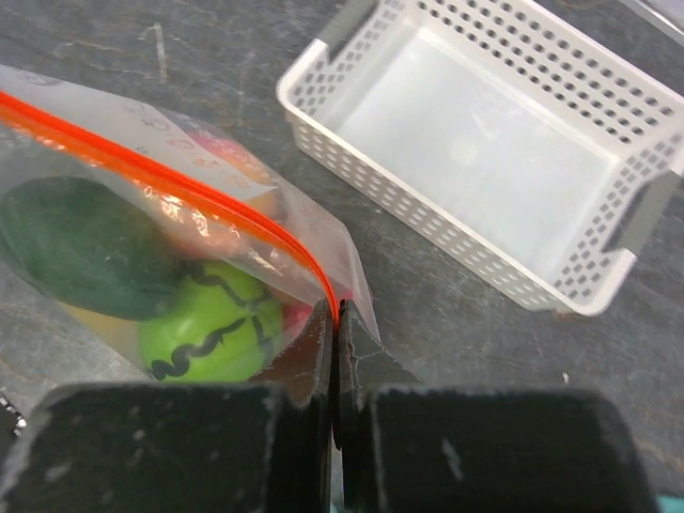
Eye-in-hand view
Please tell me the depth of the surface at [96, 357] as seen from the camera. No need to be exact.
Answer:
~35 cm.
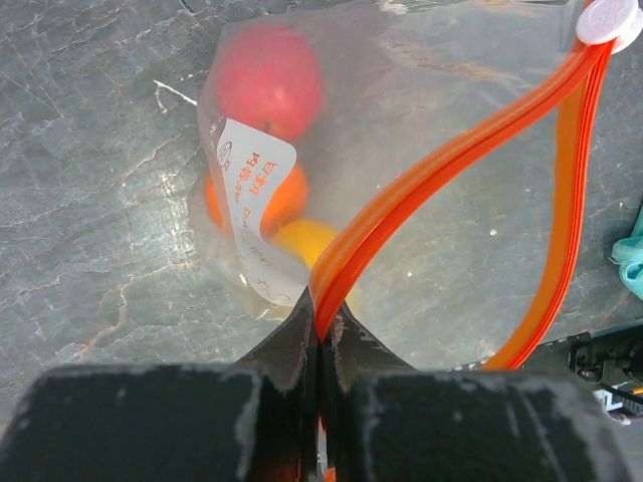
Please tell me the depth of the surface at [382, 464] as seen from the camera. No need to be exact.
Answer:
~3 cm.
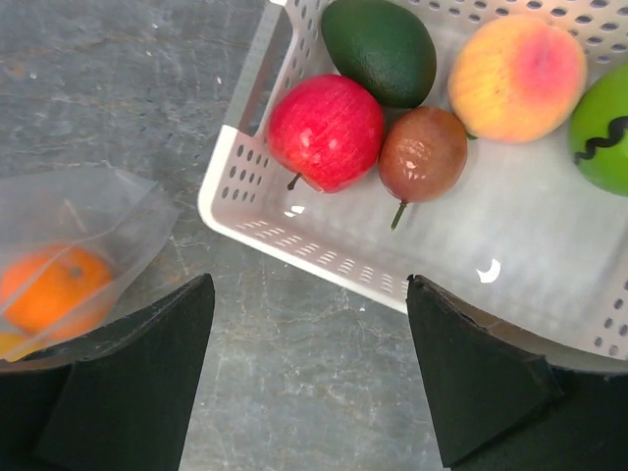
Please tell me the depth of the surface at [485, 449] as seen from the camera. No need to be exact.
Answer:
~8 cm.
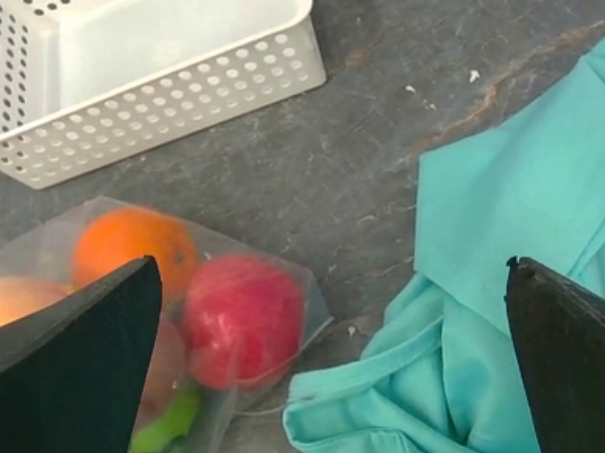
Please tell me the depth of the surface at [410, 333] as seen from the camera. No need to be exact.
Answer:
~34 cm.
